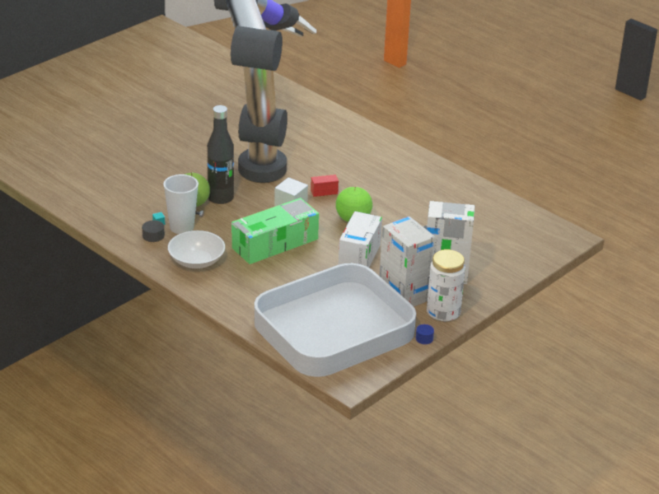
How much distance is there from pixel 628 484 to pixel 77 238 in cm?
164.9

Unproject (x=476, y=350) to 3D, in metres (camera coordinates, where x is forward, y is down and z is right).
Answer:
(4.556, 0.304, 0.432)

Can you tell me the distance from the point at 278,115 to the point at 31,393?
128.9 centimetres

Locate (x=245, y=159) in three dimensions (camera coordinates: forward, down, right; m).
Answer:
(3.606, -0.204, -0.194)

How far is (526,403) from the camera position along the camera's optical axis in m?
4.370

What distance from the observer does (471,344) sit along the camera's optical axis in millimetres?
4578

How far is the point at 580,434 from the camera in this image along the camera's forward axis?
14.010ft

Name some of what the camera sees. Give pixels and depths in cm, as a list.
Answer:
- box [407, 258]: 313.3 cm

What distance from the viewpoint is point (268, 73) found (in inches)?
134.05

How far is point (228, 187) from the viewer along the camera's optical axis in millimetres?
3493

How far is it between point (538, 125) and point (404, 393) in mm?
1613

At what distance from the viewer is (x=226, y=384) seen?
14.398 ft

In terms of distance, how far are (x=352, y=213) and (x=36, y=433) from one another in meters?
1.281

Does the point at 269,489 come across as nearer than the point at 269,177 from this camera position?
No

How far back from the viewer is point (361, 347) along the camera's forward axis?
3.044 m

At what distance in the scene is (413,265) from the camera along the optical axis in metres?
3.155

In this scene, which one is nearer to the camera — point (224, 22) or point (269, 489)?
point (269, 489)

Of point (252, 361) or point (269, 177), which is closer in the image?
point (269, 177)
